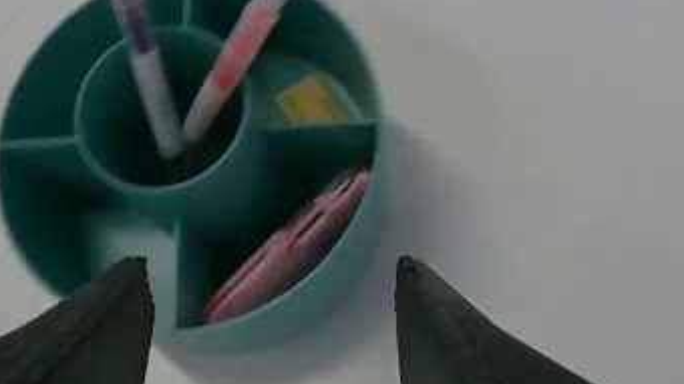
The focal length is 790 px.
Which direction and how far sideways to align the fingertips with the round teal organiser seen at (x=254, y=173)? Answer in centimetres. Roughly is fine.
left: 1
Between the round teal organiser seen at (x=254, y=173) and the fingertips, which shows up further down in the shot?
the fingertips
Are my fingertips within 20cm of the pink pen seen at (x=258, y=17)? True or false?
true
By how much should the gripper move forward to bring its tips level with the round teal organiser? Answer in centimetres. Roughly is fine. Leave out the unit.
10
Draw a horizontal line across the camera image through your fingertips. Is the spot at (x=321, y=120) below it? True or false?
false
